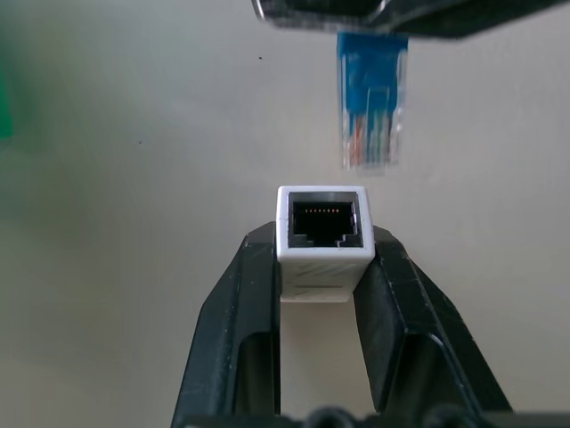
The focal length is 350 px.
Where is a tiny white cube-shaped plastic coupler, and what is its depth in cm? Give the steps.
Location: (323, 227)
Opposite edges: (276, 243), (374, 243)
Span in the image = 374 - 276 = 98 px
Real span ≈ 2.2 cm
Distance from the camera = focal length × real span / span in the image = 350 × 2.2 / 98 = 7.9 cm
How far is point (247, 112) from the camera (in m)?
0.11
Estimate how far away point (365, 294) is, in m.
0.08
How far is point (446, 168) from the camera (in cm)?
10.9
